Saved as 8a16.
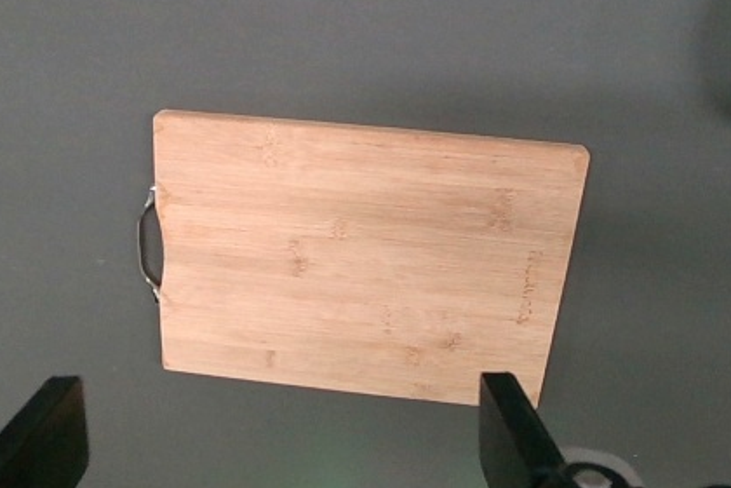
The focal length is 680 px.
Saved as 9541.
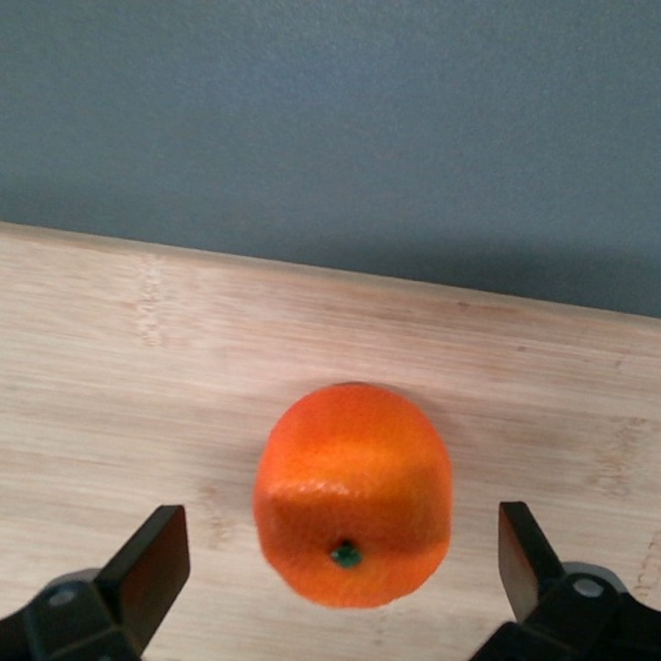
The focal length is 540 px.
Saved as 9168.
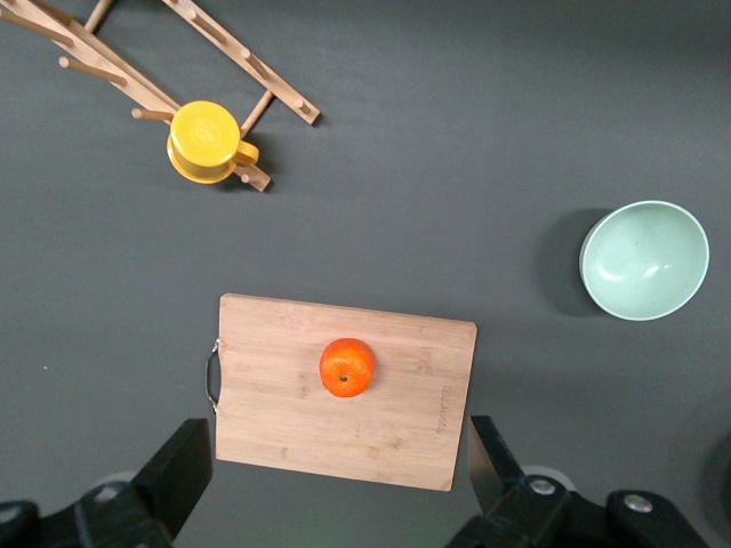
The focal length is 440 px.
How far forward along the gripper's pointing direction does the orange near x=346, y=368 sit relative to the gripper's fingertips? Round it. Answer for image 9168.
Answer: Along where the gripper points, the separation between its tips and the orange near x=346, y=368 is 35 centimetres.
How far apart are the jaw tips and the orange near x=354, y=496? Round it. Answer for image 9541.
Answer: The distance from the fingertips to the orange near x=354, y=496 is 2 centimetres.
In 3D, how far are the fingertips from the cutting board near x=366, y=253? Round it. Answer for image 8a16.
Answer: The distance from the fingertips to the cutting board near x=366, y=253 is 38 centimetres.
